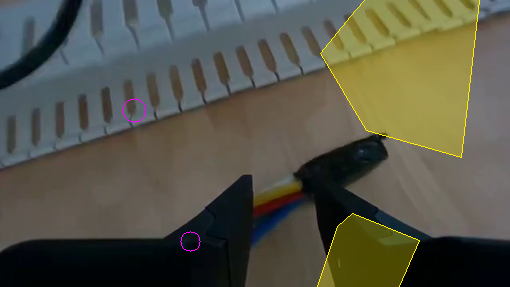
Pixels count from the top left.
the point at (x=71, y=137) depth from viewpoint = 0.144 m
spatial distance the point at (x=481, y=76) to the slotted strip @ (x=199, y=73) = 0.157 m
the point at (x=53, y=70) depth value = 0.161 m
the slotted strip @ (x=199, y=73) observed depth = 0.151 m
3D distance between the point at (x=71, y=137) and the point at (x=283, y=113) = 0.120 m
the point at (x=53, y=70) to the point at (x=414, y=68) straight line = 0.218 m
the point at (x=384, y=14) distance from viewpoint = 0.148 m
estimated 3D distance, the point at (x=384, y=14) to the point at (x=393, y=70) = 0.034 m
